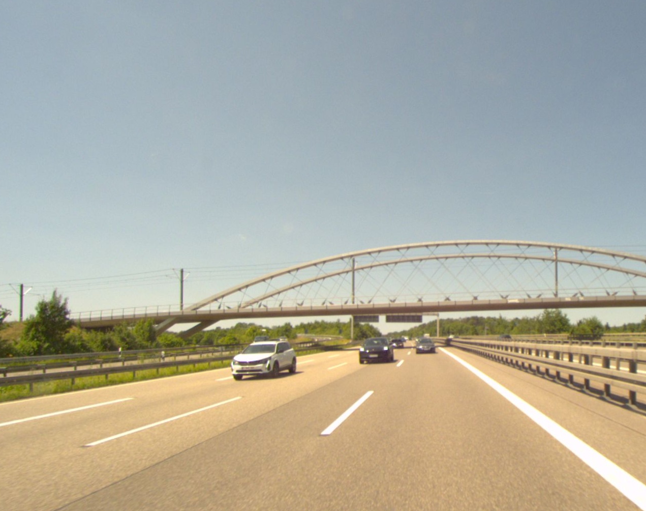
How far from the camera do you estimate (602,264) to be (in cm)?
6190

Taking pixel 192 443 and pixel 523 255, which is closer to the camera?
pixel 192 443

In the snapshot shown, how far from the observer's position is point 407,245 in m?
63.9

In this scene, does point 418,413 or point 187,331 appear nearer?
point 418,413

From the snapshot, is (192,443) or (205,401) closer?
(192,443)

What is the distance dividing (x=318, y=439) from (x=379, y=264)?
68.7 m

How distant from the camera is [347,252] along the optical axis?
6693 centimetres

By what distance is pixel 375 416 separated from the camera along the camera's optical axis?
941 cm

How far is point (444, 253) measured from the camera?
233ft

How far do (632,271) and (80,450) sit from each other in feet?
233

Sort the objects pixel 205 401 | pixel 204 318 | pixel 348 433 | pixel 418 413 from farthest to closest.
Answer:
pixel 204 318
pixel 205 401
pixel 418 413
pixel 348 433

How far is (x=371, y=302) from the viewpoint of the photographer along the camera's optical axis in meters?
64.8

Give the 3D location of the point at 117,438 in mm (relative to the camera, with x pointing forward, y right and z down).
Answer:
(9163, -3695, 3399)

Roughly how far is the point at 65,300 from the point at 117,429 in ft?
143

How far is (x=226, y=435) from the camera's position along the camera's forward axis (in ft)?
28.4

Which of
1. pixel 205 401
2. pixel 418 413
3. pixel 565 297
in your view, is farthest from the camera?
pixel 565 297

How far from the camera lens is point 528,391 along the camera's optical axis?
11.4 meters

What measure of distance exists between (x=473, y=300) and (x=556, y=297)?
10793mm

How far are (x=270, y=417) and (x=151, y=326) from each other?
183ft

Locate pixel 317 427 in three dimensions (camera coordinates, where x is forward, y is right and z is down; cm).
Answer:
(864, -9, 322)

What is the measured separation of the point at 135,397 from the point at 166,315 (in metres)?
65.7

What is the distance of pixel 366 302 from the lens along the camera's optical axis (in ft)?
214

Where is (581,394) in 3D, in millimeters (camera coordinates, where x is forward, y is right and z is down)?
(10441, 6608, 3426)
